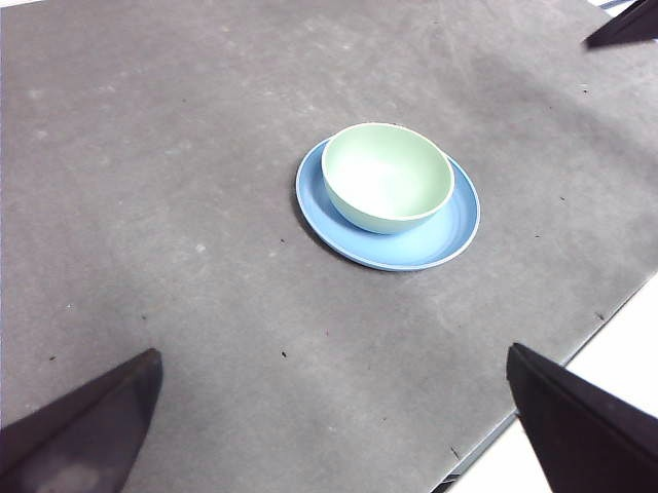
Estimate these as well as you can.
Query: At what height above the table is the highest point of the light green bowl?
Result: Its top is 52 millimetres up.
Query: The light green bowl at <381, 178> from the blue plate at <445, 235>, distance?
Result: ~106 millimetres
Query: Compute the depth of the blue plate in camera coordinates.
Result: 498 millimetres or so.
